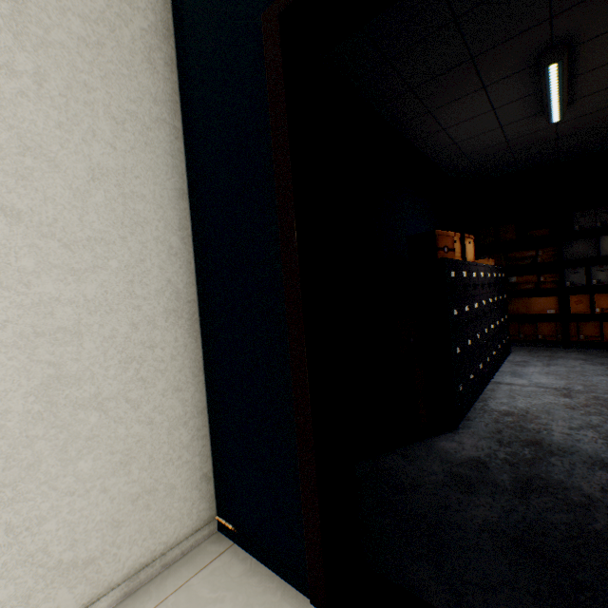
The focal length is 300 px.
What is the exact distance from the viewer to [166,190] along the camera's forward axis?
4.65 feet

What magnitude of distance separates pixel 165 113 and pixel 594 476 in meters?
2.93

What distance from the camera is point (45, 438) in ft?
3.43

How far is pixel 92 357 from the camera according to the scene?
3.82 ft

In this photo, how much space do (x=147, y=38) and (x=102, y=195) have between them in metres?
0.80

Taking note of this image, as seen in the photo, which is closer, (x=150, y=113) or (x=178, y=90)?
(x=150, y=113)

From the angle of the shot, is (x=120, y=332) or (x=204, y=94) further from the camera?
(x=204, y=94)

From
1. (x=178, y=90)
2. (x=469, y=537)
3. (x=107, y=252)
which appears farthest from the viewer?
(x=178, y=90)

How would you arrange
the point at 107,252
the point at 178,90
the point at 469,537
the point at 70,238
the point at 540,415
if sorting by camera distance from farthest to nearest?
the point at 540,415
the point at 178,90
the point at 469,537
the point at 107,252
the point at 70,238

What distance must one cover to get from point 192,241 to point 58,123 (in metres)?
0.63

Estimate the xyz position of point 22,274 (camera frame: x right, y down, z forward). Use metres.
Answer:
(-0.95, -0.10, 1.02)

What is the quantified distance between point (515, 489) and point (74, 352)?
2198 millimetres

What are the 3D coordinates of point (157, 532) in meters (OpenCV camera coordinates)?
(-0.63, 0.98, 1.31)

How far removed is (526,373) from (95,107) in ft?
14.9

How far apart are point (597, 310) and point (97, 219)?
6145mm

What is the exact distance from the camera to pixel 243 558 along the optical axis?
134cm

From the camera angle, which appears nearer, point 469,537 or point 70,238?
point 70,238

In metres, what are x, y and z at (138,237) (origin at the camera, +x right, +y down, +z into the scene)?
(-0.71, -0.28, 1.31)

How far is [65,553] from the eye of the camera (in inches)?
42.2

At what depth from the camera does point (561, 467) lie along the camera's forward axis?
1782 mm

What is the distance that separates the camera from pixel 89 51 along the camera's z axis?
1.21 m

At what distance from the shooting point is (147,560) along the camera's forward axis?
1275mm

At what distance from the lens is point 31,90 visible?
42.0 inches
